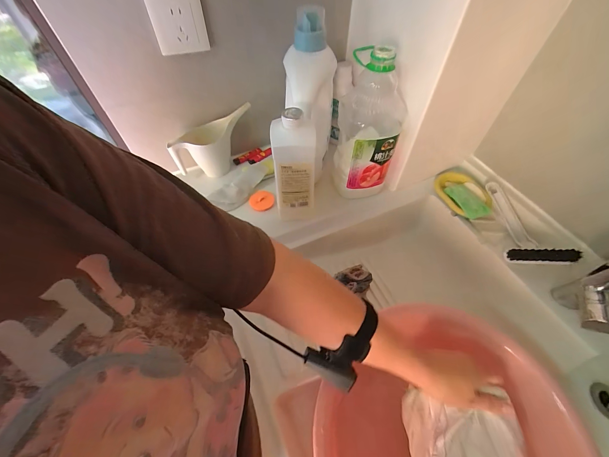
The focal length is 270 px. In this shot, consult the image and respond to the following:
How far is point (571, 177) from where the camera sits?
56.9cm

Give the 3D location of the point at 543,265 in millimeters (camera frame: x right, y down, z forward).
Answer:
(469, 73, 531)

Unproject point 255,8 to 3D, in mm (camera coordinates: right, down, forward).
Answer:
(-76, -342, 421)

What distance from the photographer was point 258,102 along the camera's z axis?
2.377 ft

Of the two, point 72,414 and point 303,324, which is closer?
point 72,414

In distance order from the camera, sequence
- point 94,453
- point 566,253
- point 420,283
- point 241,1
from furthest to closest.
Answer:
point 420,283
point 566,253
point 241,1
point 94,453

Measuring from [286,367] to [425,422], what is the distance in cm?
22.0

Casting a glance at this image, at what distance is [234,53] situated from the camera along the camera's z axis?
1.831ft

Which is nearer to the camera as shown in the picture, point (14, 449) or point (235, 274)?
point (14, 449)

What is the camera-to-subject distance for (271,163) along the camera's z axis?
2.247 feet

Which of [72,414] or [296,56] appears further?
[296,56]

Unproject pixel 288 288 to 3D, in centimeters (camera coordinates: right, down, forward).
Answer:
(-1.8, 6.9, 31.0)

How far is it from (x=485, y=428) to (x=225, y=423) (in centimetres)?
37.4

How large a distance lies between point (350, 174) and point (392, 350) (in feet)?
1.147

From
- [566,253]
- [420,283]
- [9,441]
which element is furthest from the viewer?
[420,283]

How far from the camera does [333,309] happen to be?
31.4cm

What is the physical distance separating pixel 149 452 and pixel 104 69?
2.105ft

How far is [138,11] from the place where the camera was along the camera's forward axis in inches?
17.55

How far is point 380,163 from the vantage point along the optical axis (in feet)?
1.830

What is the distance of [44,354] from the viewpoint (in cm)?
13.1

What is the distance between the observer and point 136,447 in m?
0.152

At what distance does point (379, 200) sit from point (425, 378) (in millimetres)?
401

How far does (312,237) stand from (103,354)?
0.463m
